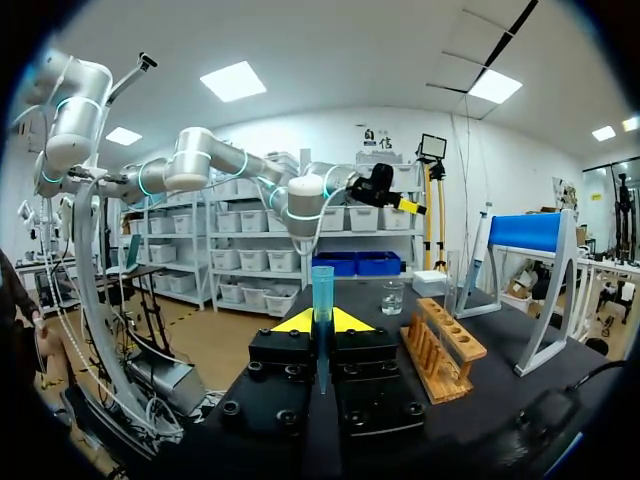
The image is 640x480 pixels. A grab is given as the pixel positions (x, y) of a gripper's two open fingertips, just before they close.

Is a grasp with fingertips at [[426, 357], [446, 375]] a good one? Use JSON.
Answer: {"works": false, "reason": "blocked"}

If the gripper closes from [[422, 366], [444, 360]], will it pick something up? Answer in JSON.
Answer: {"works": true}

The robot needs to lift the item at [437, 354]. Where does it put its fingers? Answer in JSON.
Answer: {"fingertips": [[420, 365], [450, 365]]}

